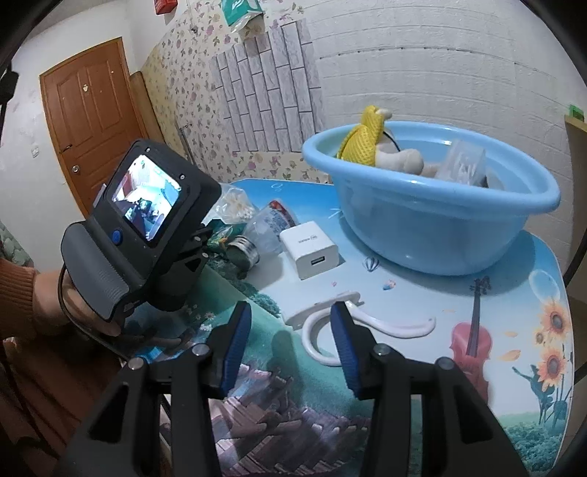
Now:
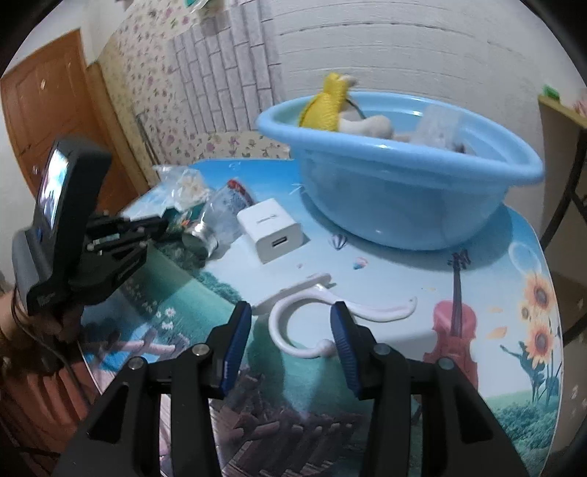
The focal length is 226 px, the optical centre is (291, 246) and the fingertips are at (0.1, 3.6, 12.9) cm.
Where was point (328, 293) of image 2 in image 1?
[356, 310]
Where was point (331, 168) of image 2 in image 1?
[367, 197]
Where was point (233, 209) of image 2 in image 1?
[275, 228]
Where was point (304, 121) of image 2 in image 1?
[344, 151]
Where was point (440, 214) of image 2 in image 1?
[462, 242]
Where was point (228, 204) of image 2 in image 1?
[270, 223]
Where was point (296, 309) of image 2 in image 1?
[326, 322]
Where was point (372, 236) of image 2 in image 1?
[402, 260]
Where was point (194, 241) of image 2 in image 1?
[237, 254]
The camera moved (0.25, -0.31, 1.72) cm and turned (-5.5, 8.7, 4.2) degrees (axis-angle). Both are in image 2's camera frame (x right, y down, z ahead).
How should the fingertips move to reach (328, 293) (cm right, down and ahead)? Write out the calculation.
Match in image 1: (356, 310)
Lens distortion: too large to triangulate
Depth by eye ~ 14.2 cm
Right of the camera = (x - centre x) * depth / focal length = (328 - 291) * 14.2 / 226 = 2.3 cm
Down from the camera = (y - centre y) * depth / focal length = (293 - 246) * 14.2 / 226 = 3.0 cm
From the fingertips = (right, down, depth) - fingertips = (2.3, 3.0, 14.2) - (0.1, 3.6, 12.9) = (2.2, -0.6, 1.3) cm
Is that point where the fingertips would close? maybe
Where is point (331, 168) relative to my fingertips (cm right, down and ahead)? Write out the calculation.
Match in image 1: (367, 197)
Lens distortion: small
Corrected for the turn = (367, 197) rotated by (5.5, -8.7, -4.2) degrees = (327, 172)
Disparity in x = 327 - 331 = -4 px, too small to triangulate
Depth by eye ~ 12.0 cm
Right of the camera ~ 2.2 cm
Down from the camera ~ -4.4 cm
From the fingertips = (right, down, depth) - fingertips = (2.2, -4.4, 12.0) - (0.1, 3.6, 12.9) = (2.1, -8.0, -0.9) cm
Is that point where the fingertips would close? no
